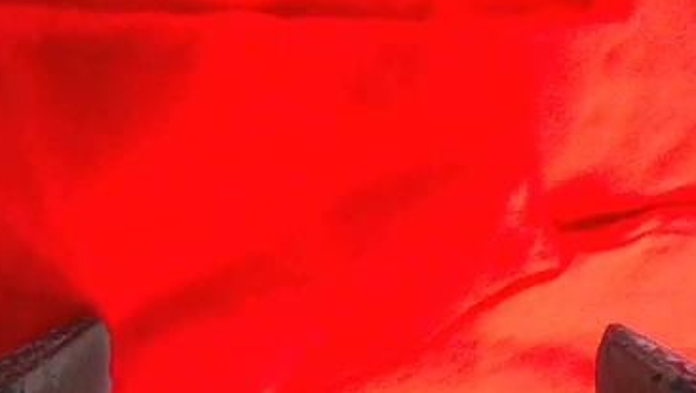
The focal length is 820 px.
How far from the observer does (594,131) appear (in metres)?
0.177

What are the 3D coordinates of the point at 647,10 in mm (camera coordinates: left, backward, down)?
(-62, -171, -39)

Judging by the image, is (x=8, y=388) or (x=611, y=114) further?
(x=611, y=114)

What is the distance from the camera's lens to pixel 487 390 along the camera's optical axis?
0.191 m

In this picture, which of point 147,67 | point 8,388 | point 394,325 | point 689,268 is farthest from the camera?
point 689,268

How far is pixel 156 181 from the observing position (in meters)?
0.148

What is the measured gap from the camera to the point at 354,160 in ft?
0.528

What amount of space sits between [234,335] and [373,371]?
0.033m

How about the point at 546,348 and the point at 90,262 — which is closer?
the point at 90,262

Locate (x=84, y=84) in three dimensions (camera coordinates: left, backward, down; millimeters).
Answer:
(44, -139, -19)

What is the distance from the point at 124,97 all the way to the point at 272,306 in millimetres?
51

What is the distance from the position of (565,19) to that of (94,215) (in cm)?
9.9

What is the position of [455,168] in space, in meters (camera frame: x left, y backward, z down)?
(-0.022, -0.167, -0.006)

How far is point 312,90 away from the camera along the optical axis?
0.502 ft

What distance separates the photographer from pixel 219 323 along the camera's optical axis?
161mm

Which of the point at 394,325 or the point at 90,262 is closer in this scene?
the point at 90,262

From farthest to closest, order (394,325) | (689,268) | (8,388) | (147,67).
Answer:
(689,268)
(394,325)
(147,67)
(8,388)

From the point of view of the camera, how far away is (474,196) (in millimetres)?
168

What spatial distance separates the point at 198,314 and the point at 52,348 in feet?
0.127

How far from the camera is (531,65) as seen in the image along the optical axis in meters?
0.166

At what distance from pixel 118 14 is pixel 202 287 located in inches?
2.10

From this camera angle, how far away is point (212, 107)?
14.7cm
